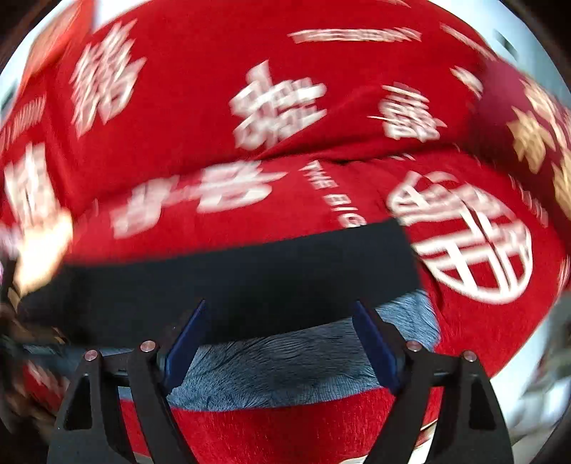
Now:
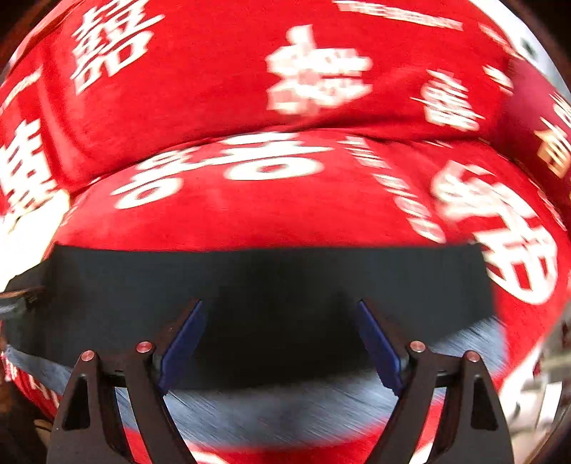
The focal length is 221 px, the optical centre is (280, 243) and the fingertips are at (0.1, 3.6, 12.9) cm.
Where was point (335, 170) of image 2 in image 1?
[287, 194]
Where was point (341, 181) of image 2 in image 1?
[290, 204]
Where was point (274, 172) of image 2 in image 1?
[236, 200]
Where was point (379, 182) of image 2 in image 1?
[327, 201]
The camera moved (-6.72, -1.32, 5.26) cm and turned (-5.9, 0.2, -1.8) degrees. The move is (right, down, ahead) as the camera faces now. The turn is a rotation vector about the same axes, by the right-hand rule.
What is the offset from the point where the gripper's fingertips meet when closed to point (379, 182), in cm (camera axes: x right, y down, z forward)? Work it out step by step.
Match in image 1: (327, 201)
Lens distortion: too large to triangulate
Depth ≈ 29.7 cm
Right of the camera ≈ 14.8 cm
Down from the camera ≈ -9.0 cm
Offset = (right, down, depth) − fingertips = (14.8, -9.0, 29.7) − (0.1, 3.6, 12.9) = (14.7, -12.6, 16.8) cm
Between the fingers? no
